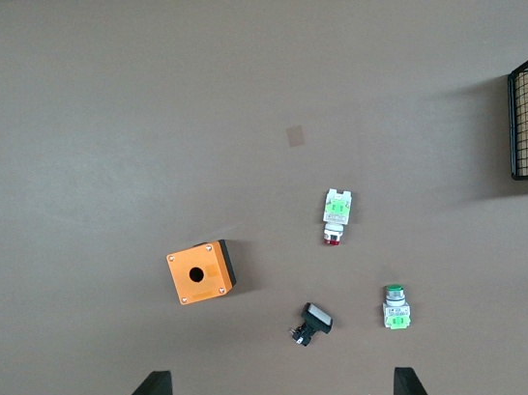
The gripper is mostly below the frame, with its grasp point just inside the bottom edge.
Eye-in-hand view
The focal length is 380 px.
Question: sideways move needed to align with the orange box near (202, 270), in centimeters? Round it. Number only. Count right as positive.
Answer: -15

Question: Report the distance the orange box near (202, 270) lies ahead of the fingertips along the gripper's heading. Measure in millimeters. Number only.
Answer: 380

